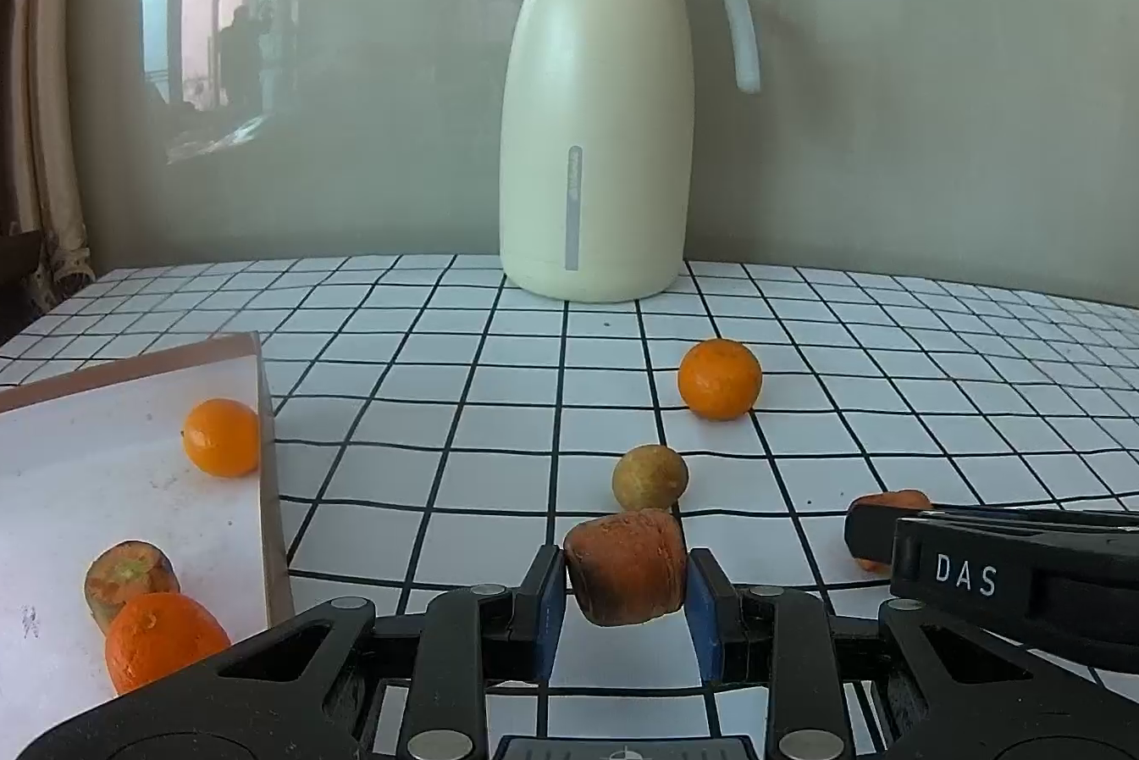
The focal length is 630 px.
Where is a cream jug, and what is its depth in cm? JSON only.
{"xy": [598, 106], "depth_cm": 35.0}
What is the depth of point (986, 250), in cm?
54.4
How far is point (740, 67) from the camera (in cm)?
36.1
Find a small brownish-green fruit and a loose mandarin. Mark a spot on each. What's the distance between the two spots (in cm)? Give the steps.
Small brownish-green fruit: pixel (649, 476), depth ≈ 22.3 cm
Loose mandarin: pixel (718, 379), depth ≈ 28.2 cm
Gap across the image ≈ 5.0 cm
Depth gap = 28.2 - 22.3 = 5.9 cm
Distance = sqrt(gap across the image^2 + depth gap^2) = sqrt(5.0^2 + 5.9^2) = 7.7 cm
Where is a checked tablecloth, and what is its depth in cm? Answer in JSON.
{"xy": [1009, 411], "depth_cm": 32.2}
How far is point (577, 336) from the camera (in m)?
0.369
